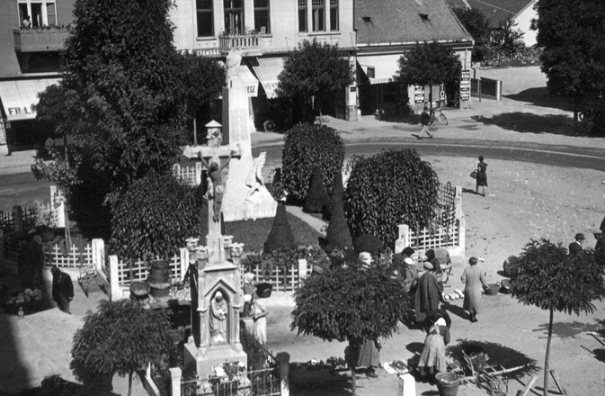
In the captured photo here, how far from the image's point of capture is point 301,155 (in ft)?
90.3

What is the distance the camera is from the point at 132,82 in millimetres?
24644

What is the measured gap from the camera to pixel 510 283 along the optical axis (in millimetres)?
16065

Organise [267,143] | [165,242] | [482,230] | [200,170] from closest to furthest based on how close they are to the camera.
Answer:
1. [165,242]
2. [482,230]
3. [200,170]
4. [267,143]

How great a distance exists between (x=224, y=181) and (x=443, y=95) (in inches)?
1306

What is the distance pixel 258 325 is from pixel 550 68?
26.3 m

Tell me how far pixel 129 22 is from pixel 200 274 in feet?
38.7

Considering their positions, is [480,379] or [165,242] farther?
[165,242]

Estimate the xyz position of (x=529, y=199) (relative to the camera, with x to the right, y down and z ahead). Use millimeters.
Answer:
(7660, 46, 29535)

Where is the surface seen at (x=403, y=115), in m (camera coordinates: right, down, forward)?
(5.41, -4.43, 46.89)

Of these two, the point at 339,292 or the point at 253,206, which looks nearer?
the point at 339,292

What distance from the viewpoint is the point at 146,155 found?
24.9 metres

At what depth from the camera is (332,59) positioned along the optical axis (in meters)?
41.9

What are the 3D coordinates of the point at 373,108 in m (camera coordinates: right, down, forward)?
(3.87, -4.89, 47.58)

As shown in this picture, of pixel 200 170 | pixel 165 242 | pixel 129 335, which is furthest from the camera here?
pixel 200 170

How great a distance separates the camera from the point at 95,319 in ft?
42.6

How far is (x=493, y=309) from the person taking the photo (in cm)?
2016

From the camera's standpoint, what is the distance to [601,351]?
17684mm

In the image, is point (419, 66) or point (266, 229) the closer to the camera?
point (266, 229)

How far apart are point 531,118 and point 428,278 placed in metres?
28.0

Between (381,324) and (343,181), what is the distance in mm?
13957

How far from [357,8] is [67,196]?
25277 mm

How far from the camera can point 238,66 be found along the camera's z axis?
25637 mm
